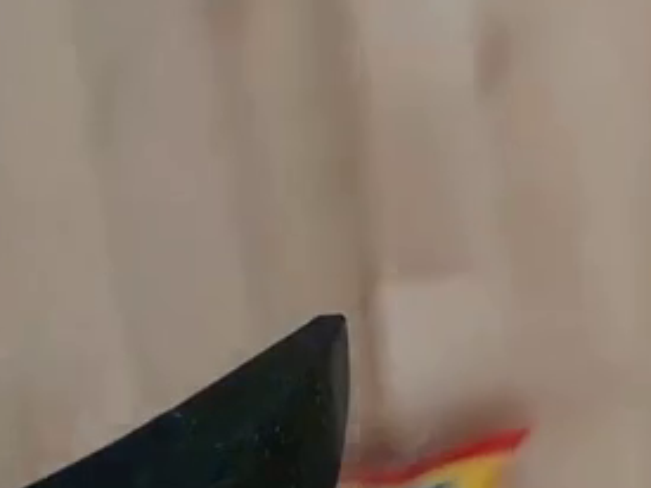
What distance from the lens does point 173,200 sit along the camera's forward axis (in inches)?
11.06

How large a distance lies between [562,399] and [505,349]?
28 millimetres

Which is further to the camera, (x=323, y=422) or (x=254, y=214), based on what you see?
(x=254, y=214)

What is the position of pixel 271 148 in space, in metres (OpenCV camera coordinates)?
(-0.018, -0.033, 0.274)

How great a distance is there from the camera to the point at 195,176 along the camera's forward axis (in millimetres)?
279

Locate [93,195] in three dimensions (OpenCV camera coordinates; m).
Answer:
(-0.078, -0.017, 0.285)

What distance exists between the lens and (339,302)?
0.28 meters

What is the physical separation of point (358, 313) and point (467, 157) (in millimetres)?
67

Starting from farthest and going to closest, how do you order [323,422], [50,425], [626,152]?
[50,425] > [626,152] > [323,422]

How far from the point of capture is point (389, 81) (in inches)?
10.42

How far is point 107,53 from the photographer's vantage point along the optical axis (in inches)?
10.94

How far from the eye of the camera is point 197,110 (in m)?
0.28

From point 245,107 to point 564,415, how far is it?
158 millimetres

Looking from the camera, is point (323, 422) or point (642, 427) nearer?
point (323, 422)

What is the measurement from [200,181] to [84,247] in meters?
0.05

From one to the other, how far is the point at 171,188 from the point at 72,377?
77mm

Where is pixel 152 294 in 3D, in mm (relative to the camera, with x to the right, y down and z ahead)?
(-59, 18, 286)

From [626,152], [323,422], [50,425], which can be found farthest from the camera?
[50,425]

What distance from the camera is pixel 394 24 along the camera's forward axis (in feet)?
0.86

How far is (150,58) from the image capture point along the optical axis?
0.28 meters

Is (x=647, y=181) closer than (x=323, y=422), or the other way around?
(x=323, y=422)

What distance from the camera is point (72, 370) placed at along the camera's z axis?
0.29 metres

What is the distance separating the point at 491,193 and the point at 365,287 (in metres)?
0.06
